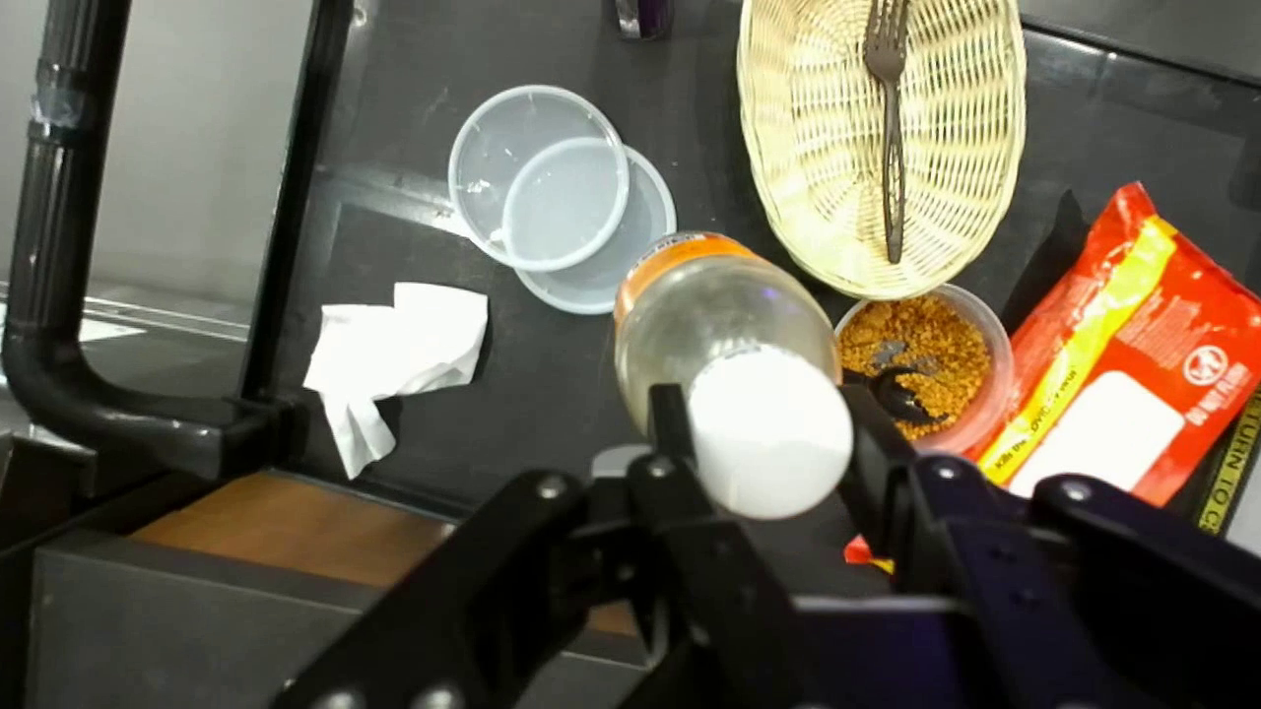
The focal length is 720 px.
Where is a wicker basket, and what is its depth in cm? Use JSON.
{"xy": [812, 96], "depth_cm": 47.0}
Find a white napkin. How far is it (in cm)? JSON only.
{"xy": [400, 351], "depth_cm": 50.3}
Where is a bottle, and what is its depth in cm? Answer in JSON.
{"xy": [720, 323], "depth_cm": 18.4}
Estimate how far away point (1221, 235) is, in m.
0.477
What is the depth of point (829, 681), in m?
0.073
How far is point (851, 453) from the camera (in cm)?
15.8
